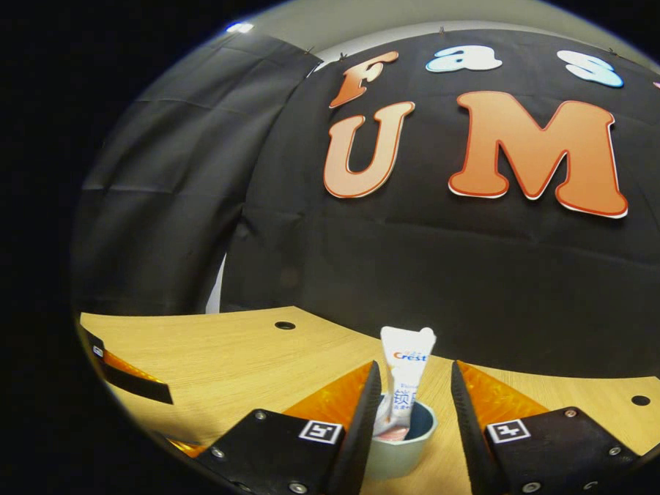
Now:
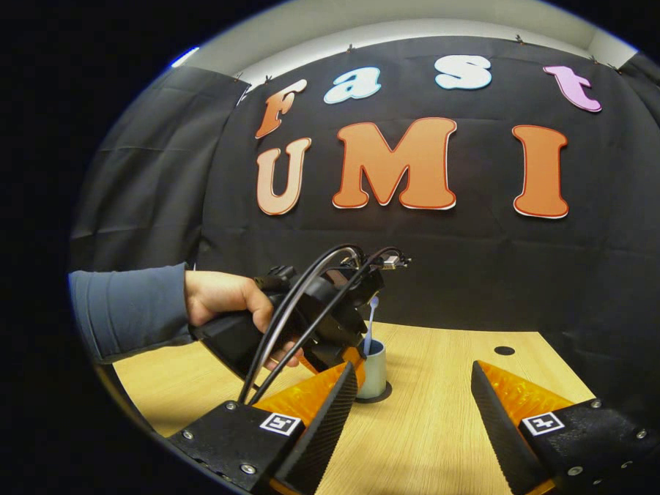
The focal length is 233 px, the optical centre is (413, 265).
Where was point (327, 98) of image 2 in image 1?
[430, 67]
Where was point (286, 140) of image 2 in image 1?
[374, 107]
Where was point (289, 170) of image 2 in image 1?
[378, 141]
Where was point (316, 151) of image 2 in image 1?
[420, 119]
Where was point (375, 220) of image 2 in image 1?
[512, 220]
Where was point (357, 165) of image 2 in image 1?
[491, 139]
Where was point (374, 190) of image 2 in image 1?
[518, 175]
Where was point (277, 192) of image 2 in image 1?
[355, 168]
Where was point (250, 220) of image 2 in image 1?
[308, 204]
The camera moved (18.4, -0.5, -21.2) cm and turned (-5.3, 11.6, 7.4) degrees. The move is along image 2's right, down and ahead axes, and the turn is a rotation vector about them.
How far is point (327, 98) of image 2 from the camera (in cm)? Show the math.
Match in image 1: (430, 67)
Lens distortion: too large to triangulate
Estimated depth ≈ 55.6 cm
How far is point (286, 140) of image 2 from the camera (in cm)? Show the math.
Match in image 1: (374, 107)
Lens distortion: too large to triangulate
Estimated depth ≈ 61.3 cm
